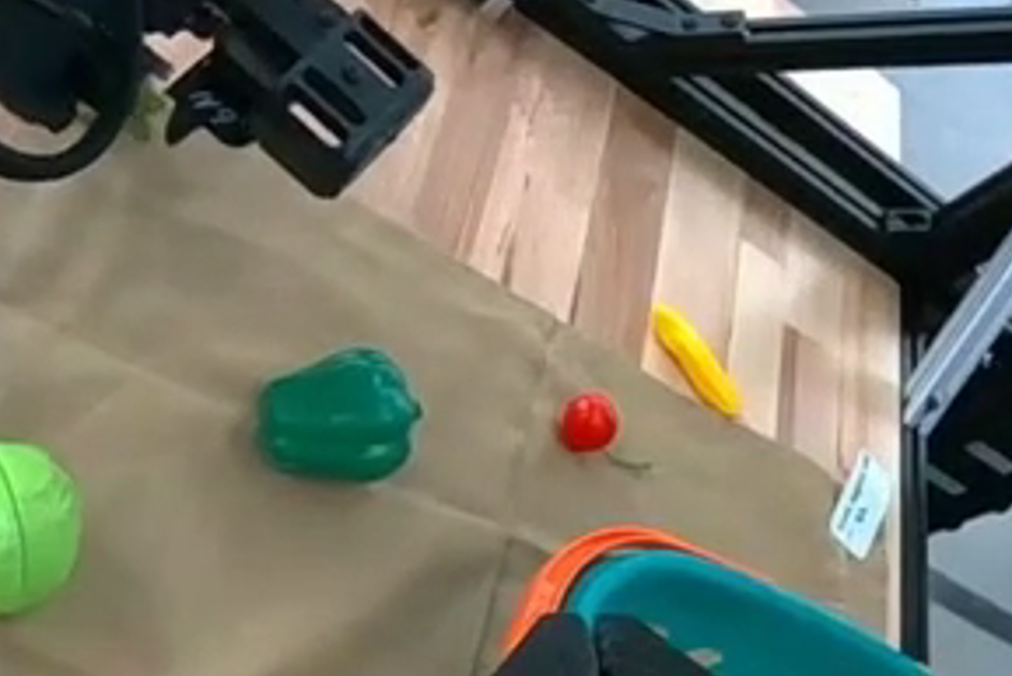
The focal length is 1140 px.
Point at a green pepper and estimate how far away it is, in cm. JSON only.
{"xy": [337, 411], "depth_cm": 39.3}
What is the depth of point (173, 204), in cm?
42.9
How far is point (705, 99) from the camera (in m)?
0.628
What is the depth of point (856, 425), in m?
0.628
